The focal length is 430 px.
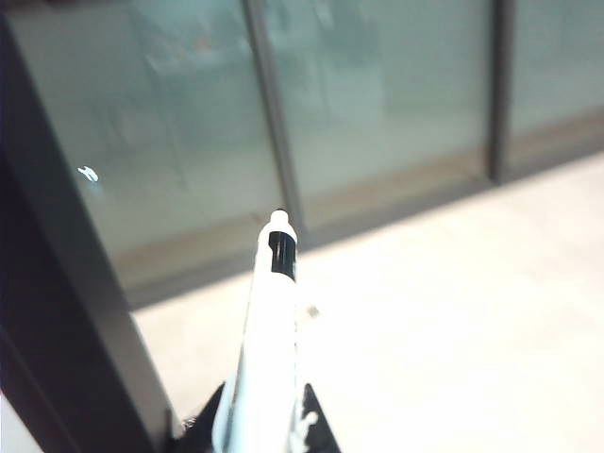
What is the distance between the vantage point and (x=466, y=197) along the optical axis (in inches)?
88.24

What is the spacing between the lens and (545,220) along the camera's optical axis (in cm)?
192.6

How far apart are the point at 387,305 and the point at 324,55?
3.248 feet

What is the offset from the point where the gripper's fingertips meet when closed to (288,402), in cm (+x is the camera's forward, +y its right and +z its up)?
(-0.7, 0.5, 0.1)

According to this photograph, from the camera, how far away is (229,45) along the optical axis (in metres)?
1.55

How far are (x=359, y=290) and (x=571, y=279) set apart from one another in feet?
2.53

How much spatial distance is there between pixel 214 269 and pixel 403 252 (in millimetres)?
846

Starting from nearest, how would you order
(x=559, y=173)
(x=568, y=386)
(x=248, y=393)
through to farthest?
(x=248, y=393)
(x=568, y=386)
(x=559, y=173)

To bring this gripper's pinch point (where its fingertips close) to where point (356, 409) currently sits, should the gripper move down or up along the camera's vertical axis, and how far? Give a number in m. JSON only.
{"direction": "down", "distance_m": 0.492}

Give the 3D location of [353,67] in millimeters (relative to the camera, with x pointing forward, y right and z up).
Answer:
(1730, 185, 634)

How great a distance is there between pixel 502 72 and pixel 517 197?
24.10 inches

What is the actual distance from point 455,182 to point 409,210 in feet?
0.93

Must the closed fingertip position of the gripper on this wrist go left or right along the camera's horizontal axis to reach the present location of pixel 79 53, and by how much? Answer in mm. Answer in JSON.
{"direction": "left", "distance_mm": 736}

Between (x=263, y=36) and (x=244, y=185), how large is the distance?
1.918 ft

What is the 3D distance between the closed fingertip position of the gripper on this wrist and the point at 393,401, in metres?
1.27

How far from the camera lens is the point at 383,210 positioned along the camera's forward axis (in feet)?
6.87

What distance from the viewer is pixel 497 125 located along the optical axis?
6.679ft

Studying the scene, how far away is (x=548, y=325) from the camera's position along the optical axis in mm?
1407

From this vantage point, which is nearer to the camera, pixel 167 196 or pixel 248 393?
pixel 248 393

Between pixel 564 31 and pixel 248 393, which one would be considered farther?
pixel 564 31

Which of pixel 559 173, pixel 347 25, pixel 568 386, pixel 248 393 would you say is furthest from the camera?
pixel 559 173

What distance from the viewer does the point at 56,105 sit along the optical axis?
4.772ft

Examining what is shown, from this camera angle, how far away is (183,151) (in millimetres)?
1667

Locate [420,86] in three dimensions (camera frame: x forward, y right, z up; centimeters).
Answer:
(185.9, 48.8, 59.9)

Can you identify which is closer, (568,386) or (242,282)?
(568,386)

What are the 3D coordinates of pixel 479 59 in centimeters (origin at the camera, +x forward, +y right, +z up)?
(188.5, 75.3, 72.2)

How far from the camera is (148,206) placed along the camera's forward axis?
171.8 cm
